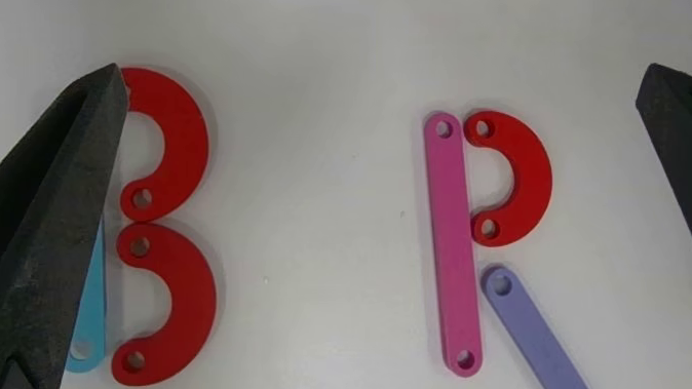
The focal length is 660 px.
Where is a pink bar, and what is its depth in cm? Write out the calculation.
Location: (446, 164)
Edge pixels: (441, 112), (464, 375)
Apparent span = √((464 - 441)² + (375 - 112)²) = 264 px
Actual span ≈ 13.1 cm
Distance from the camera = focal length × actual span / apparent span = 660 × 13.1 / 264 = 32.8 cm
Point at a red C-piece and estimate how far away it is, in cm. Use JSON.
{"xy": [495, 131], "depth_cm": 34.4}
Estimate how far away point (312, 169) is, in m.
0.329
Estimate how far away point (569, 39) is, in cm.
36.2
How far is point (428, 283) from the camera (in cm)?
33.1
